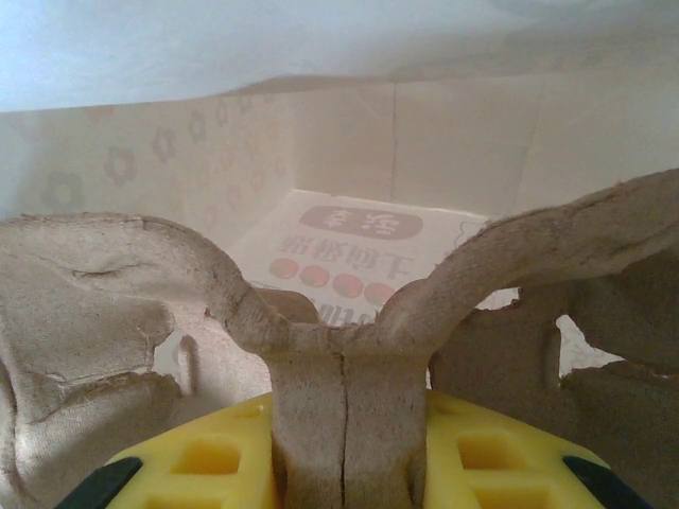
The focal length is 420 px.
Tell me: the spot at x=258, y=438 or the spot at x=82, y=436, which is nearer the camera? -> The spot at x=258, y=438.
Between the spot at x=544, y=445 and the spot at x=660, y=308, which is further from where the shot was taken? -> The spot at x=660, y=308.
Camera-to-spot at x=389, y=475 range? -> 6.7 cm.
